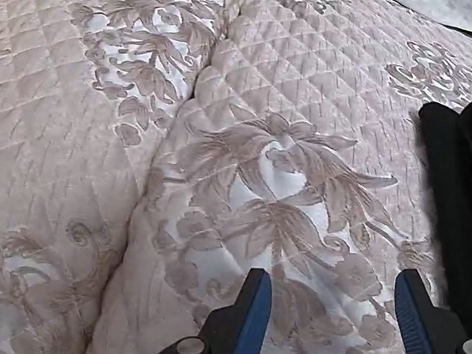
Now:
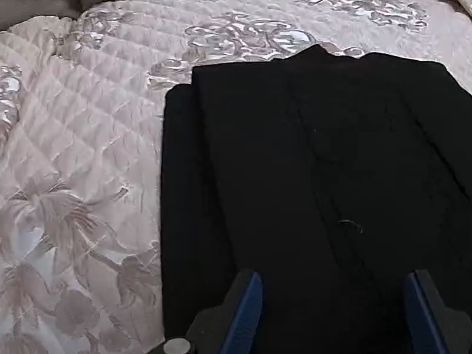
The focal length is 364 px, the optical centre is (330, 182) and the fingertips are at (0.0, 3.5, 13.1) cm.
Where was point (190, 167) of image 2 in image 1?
[462, 189]
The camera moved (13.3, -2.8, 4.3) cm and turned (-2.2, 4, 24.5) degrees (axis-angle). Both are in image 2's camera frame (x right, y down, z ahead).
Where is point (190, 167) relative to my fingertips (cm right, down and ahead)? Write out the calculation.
In image 1: (462, 189)
Lens distortion: small
Without the rotation = (462, 189) rotated by (2.2, -4, -24.5) degrees = (423, 126)
Parallax in x = 423 - 190 = 233 px
Pixels from centre = 423 - 330 = 93 px
Depth = (focal length * move right - pixels from centre * move ahead) / parallax = (364 * 13.3 - 93 * 4.3) / 233 = (4841.2 - 399.9) / 233 = 4441.3 / 233 = 19.1 cm
Right of the camera ~ -7.8 cm
Down from the camera ~ -0.8 cm
From the fingertips = (right, down, depth) - fingertips = (-7.8, -0.8, 19.1) - (0.0, 3.5, 13.1) = (-7.8, -4.3, 6.0) cm
Would the fingertips close on that exact spot? no
